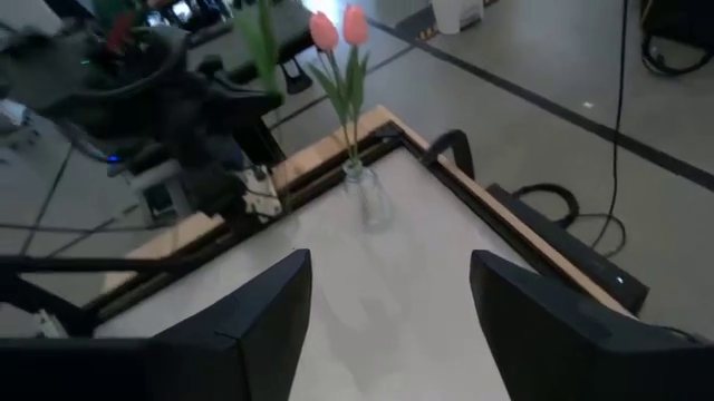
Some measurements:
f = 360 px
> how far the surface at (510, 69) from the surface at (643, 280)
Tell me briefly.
Around 1458 mm, point to point.
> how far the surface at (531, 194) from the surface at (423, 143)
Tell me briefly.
Around 1017 mm, point to point.
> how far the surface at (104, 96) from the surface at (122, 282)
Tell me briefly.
Around 581 mm, point to point.
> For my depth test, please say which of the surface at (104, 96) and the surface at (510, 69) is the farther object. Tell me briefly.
The surface at (510, 69).
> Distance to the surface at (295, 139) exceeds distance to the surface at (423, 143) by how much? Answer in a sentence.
It's 1686 mm deeper.
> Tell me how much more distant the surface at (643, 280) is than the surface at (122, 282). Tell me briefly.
Close to 415 mm.
